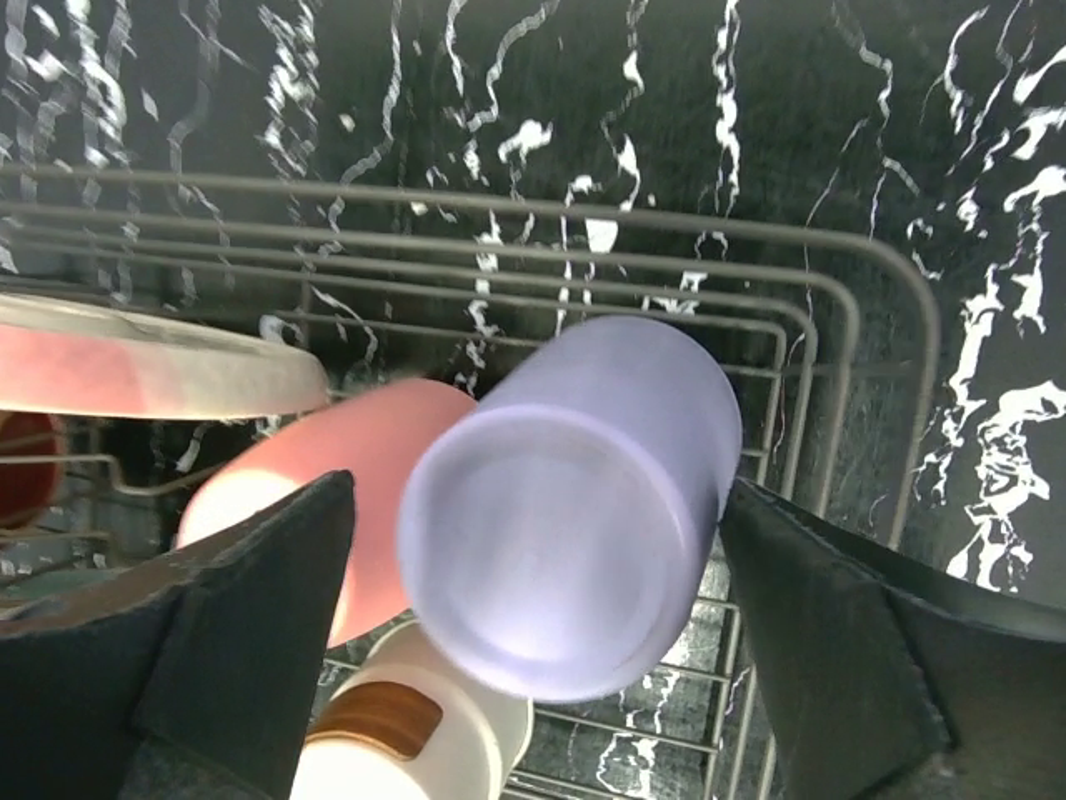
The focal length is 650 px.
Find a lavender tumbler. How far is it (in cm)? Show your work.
Location: (560, 515)
Edges: (423, 455), (708, 548)
Apparent span = √((708 - 423)² + (548 - 455)²) = 300 px
Physical span ≈ 5.5 cm
Distance from the camera = focal length · physical span / apparent span = 650 · 5.5 / 300 = 11.9 cm
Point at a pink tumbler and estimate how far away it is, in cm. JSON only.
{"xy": [375, 434], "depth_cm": 19.4}
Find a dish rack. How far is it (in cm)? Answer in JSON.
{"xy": [438, 284], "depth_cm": 28.1}
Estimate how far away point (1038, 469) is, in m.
0.24
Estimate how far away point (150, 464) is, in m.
0.33
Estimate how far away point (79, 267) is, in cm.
32.1
